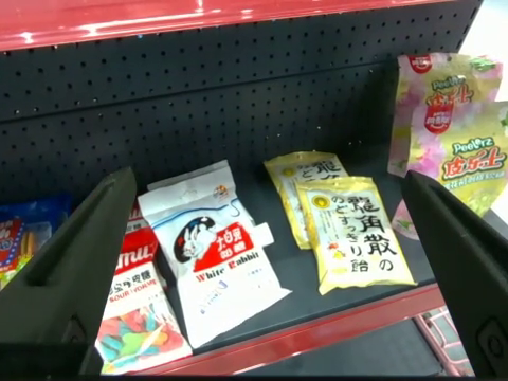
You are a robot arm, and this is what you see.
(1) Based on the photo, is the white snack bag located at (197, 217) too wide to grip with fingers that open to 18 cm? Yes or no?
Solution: No
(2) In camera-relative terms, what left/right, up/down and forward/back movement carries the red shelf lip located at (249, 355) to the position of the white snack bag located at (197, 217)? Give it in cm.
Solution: left: 7.1 / up: 16.6 / forward: 5.5
